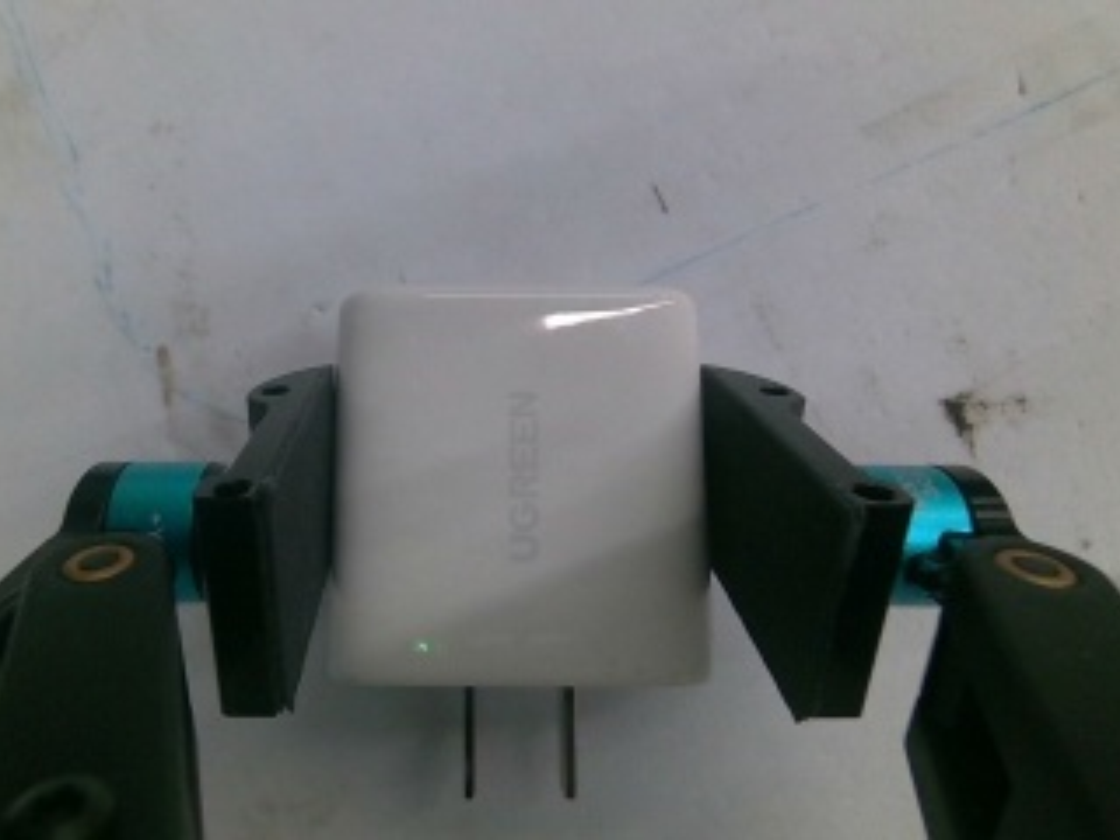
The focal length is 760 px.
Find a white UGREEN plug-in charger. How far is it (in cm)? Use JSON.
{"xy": [523, 498], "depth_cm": 8.1}
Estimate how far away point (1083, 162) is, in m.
0.12
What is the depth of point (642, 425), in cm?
8.3
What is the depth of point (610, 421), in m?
0.08
